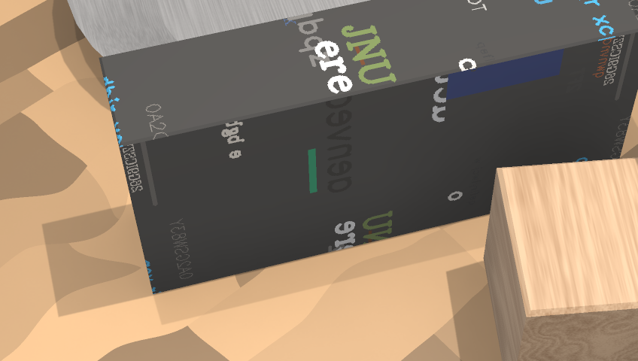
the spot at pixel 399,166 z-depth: 18 in
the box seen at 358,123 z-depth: 17 in
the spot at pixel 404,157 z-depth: 18 in
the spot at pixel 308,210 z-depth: 18 in
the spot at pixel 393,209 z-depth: 19 in
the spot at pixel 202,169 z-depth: 17 in
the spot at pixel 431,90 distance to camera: 17 in
